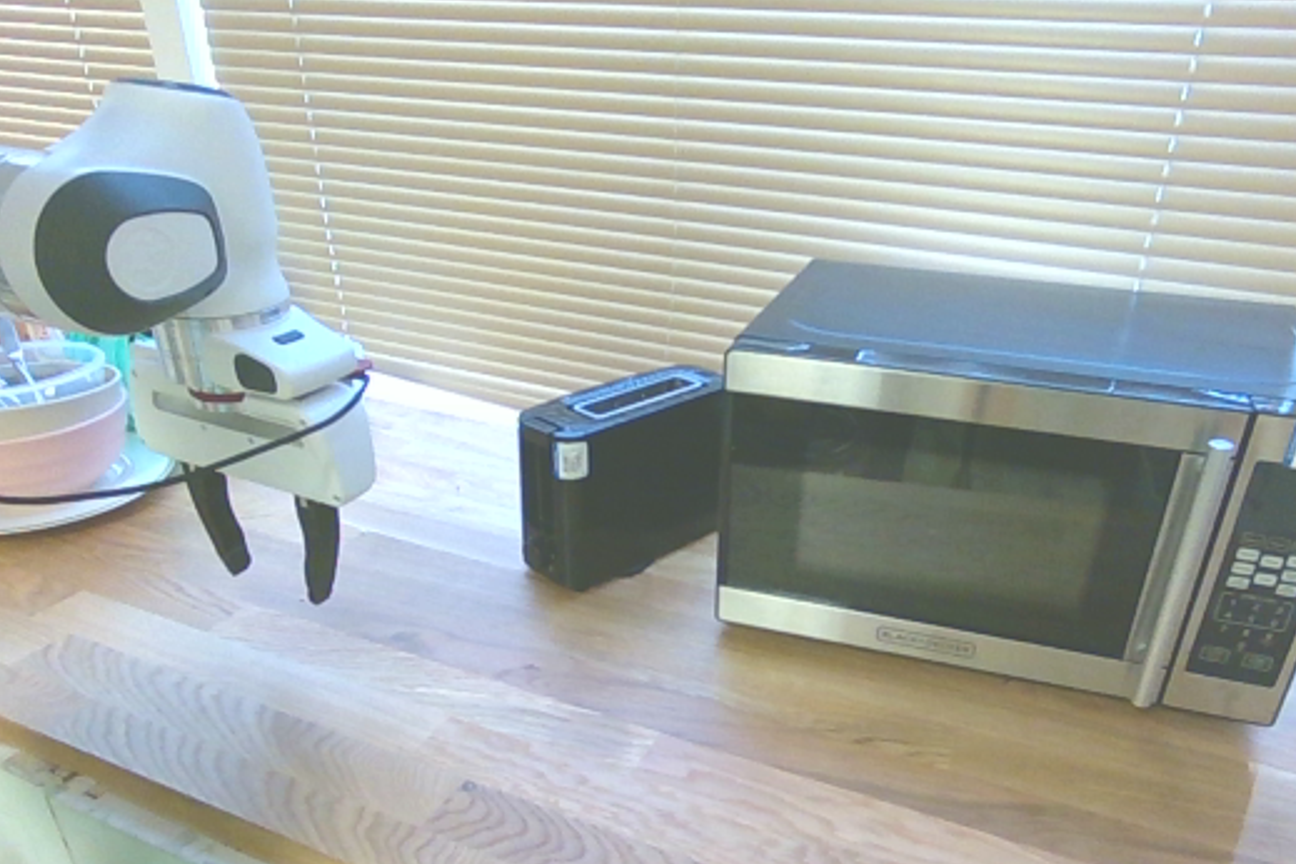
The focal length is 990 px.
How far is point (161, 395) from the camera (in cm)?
69.3
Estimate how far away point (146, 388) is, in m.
0.693
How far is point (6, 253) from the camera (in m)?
0.504
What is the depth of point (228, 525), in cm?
74.6
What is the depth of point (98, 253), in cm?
50.4
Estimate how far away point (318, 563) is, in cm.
71.0
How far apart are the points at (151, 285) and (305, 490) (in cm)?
17.0
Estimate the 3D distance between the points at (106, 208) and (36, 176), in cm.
3.9
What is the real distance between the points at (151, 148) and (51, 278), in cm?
9.4
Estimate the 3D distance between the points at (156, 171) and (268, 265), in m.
0.096
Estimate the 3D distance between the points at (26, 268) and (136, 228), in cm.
5.7
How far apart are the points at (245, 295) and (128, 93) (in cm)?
12.1
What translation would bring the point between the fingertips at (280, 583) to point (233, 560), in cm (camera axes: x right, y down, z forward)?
-3.9, -1.7, 0.5
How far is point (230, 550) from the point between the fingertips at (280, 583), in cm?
4.6
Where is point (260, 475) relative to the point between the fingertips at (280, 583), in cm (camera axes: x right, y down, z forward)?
1.7, -7.6, -7.6
